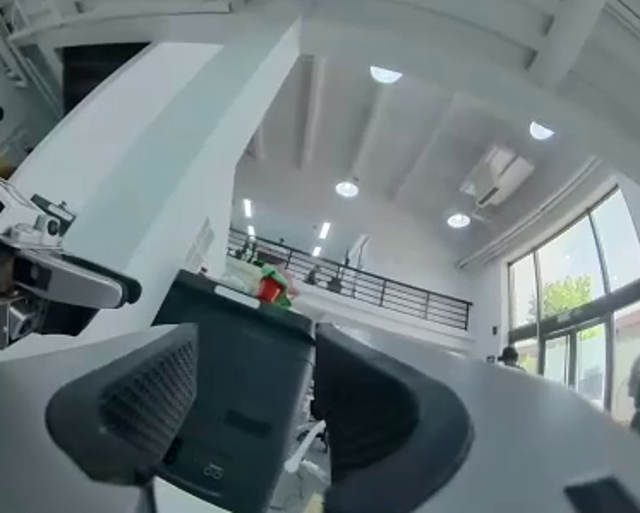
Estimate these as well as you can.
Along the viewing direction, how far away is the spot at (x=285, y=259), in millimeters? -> about 7552 millimetres
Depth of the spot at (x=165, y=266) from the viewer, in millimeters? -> about 608 millimetres
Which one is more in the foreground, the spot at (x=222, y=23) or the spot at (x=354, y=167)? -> the spot at (x=222, y=23)
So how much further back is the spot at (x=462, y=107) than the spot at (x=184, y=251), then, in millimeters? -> about 3929 millimetres
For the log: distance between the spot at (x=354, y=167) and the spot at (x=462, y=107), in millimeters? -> about 3100 millimetres
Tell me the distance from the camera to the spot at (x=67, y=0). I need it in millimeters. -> about 794 millimetres
